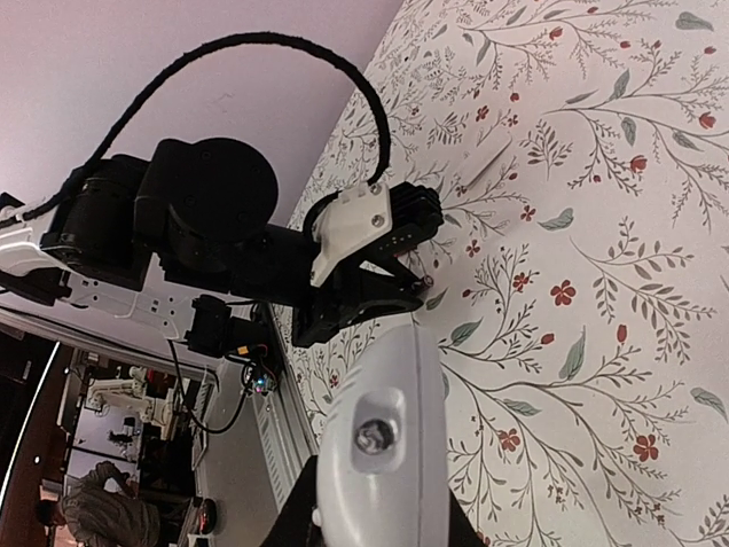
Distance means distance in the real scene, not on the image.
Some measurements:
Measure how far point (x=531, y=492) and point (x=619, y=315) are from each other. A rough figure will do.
Looks like 11 cm.
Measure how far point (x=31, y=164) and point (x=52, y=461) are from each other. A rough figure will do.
Looks like 458 cm.
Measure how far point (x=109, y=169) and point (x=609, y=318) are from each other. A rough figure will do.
Looks like 32 cm.
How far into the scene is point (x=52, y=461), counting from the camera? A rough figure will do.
The camera is 313 cm from point (x=52, y=461).
